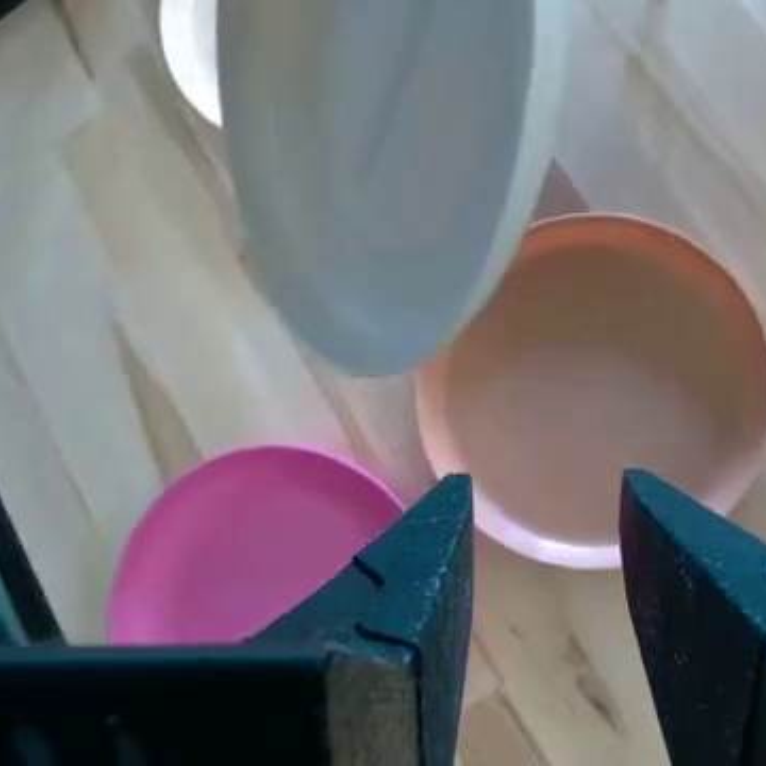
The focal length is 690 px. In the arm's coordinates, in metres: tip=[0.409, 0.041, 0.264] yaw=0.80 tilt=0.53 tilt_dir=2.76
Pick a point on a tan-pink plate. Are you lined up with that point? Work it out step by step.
Tan-pink plate: pixel (601, 379)
Spot straight below the gripper: (612, 483)
Offset right in the image ≈ -0.005 m
Offset up in the image ≈ 0.057 m
Image right, in the arm's axes = (cos(yaw), sin(yaw)) = (cos(0.80), sin(0.80)) = (0.697, 0.717)
Image up, in the arm's axes = (-sin(yaw), cos(yaw)) = (-0.717, 0.697)
Move = offset right * image right + offset up * image up = -0.005 * (0.697, 0.717) + 0.057 * (-0.717, 0.697) = (-0.044, 0.036) m
Goal = tip + move = (0.409, 0.041) + (-0.044, 0.036) = (0.365, 0.077) m
Distance to move = sqrt((-0.044)^2 + 0.036^2) = 0.057 m
Lined up (within 0.02 m)? 0.057 >= 0.02, so no
